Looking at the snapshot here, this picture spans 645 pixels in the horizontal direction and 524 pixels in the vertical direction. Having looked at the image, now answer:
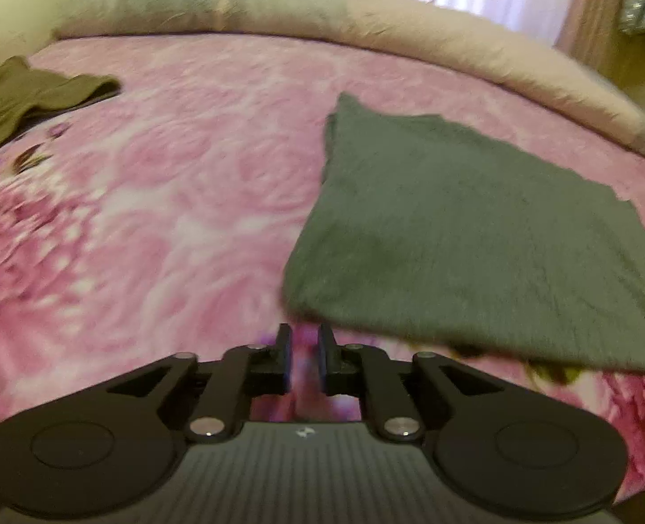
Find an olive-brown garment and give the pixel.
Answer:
(13, 99)

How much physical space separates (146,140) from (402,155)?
9.53 inches

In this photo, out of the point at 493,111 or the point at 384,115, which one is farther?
the point at 493,111

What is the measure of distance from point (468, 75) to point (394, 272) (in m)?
0.60

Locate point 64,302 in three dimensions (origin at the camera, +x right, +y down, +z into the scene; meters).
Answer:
(-0.156, 0.026, 0.158)

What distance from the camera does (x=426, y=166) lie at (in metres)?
0.28

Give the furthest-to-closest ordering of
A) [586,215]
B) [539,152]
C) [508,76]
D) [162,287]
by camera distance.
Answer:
1. [508,76]
2. [539,152]
3. [586,215]
4. [162,287]

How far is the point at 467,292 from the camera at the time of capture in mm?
197

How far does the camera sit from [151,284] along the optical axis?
0.581ft

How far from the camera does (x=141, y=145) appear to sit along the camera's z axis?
10.46 inches

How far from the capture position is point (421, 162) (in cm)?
28.4

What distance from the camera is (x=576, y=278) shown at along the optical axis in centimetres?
22.6

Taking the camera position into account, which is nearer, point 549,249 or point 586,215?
point 549,249

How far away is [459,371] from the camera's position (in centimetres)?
8.3

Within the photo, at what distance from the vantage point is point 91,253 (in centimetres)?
18.3

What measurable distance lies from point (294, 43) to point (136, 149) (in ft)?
1.42

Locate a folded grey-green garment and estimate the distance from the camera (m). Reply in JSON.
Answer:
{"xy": [467, 233], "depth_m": 0.232}

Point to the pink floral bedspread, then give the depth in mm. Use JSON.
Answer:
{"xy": [155, 188], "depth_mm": 229}

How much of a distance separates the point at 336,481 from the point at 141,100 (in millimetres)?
431

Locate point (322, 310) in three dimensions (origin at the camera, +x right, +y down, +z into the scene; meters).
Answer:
(0.000, 0.025, 0.174)
